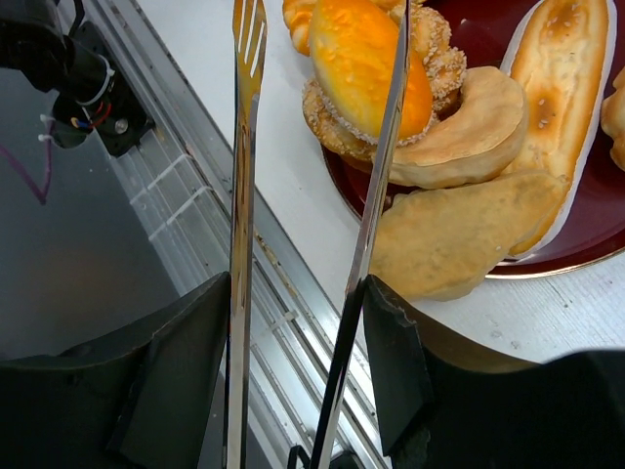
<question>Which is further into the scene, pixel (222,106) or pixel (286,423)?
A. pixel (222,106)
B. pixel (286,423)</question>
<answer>A.</answer>
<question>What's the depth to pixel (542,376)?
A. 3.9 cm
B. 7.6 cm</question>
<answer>A.</answer>
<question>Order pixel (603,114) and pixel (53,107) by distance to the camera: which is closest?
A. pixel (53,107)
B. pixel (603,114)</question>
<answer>B.</answer>
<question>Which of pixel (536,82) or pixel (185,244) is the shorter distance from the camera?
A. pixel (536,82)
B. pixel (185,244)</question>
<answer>A.</answer>
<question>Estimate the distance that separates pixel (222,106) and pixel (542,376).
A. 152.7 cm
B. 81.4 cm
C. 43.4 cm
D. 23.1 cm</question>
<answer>C.</answer>
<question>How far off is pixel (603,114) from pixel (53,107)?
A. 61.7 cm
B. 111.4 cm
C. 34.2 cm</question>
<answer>A.</answer>
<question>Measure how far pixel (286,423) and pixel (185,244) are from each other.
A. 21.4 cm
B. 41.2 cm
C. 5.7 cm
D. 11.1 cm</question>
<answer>A.</answer>
